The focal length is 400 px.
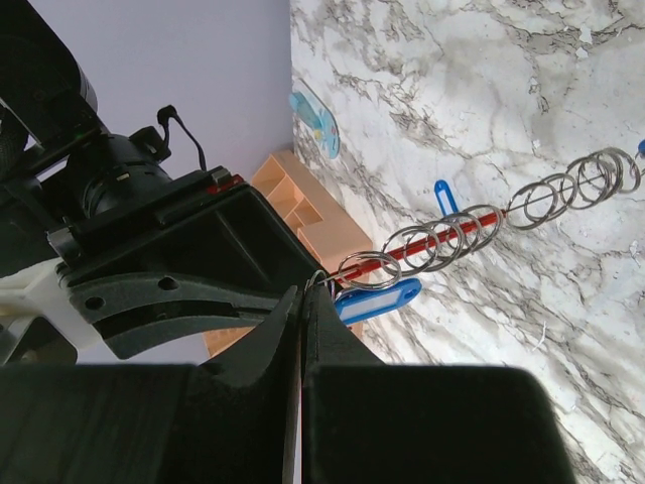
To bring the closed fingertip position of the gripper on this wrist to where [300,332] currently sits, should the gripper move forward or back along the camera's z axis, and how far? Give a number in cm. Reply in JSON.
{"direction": "back", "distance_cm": 4.2}

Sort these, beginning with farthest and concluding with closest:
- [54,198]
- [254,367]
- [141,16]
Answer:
[141,16], [54,198], [254,367]

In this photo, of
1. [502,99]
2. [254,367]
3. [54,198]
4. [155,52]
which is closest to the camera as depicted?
[254,367]

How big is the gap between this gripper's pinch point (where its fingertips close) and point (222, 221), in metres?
0.064

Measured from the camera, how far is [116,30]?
572 millimetres

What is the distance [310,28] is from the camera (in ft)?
1.897

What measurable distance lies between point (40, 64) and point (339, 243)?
439 mm

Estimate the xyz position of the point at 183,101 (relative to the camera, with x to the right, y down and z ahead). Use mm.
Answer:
(-246, -252, 678)

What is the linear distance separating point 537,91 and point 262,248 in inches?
9.76

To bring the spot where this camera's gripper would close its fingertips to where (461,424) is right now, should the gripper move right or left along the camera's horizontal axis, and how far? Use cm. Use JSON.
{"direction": "right", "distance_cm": 1.8}

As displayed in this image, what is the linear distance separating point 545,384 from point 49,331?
0.394 meters

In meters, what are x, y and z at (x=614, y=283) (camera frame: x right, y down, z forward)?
(0.209, 0.026, 0.283)

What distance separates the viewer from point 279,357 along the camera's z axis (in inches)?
3.26

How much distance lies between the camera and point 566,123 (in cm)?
28.1

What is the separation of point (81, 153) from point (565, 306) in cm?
37.4

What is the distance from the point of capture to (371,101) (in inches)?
19.36

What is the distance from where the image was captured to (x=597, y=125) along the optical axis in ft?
0.864

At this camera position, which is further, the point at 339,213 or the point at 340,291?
the point at 339,213

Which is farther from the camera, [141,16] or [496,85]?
[141,16]

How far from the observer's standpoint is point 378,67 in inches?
18.10

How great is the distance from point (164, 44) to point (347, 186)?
0.360 metres

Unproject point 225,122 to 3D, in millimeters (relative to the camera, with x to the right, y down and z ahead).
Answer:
(-188, -232, 733)

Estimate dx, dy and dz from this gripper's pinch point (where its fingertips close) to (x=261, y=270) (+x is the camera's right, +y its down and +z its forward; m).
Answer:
(-0.022, -0.008, 0.029)

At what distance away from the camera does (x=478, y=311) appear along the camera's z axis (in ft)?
1.389

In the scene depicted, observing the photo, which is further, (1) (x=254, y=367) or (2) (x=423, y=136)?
(2) (x=423, y=136)

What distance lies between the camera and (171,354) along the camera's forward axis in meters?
0.817

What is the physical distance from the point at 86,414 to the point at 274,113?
789mm
